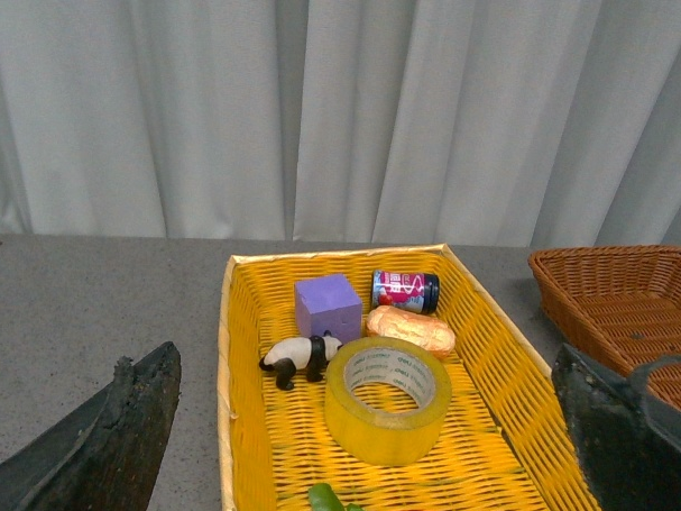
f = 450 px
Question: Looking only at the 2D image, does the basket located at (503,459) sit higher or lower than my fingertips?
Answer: Lower

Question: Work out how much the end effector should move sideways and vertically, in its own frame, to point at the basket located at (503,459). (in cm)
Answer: 14.9 centimeters to the right, then 26.7 centimeters down

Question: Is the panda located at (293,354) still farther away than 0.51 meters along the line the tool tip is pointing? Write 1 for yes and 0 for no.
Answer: 0

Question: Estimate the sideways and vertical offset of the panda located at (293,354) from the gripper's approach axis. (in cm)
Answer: 3.7 centimeters to the left, then 21.4 centimeters down

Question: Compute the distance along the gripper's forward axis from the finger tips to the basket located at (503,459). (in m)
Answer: Approximately 0.178 meters

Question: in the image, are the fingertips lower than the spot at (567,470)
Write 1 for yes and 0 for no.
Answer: 0

